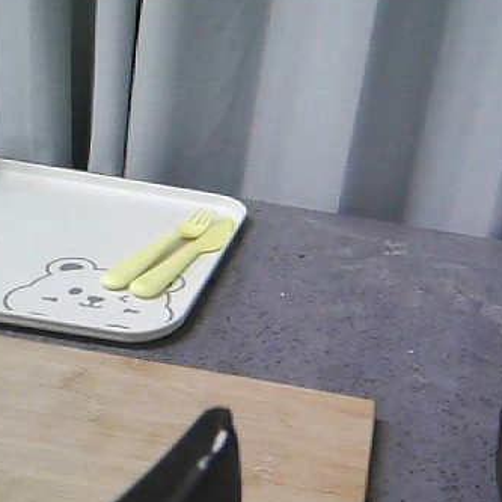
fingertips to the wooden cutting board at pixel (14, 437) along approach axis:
221 mm.
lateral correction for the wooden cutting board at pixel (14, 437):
Left by 179 mm.
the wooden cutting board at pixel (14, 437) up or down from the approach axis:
Down.
